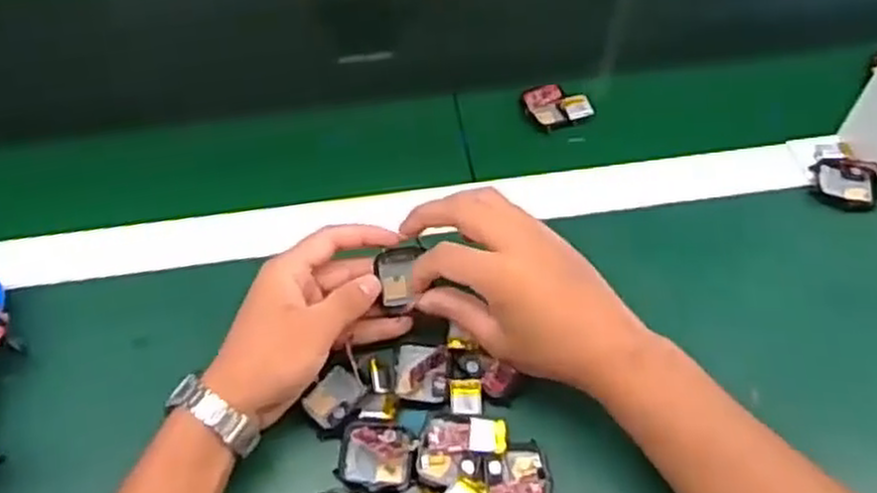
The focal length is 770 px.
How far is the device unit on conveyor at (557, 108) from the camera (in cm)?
63.3
